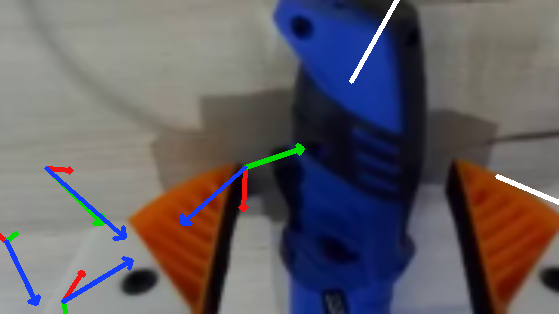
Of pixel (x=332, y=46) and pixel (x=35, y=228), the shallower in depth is pixel (x=332, y=46).
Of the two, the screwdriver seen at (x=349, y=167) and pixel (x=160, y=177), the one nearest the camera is the screwdriver seen at (x=349, y=167).
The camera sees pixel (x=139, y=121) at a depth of 19.1 centimetres.
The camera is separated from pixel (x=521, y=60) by 16.9 centimetres.
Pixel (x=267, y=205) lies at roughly 21.4 centimetres from the camera.
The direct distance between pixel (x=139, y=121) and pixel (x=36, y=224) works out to 7.8 centimetres.
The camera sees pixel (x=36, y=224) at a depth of 22.5 centimetres.
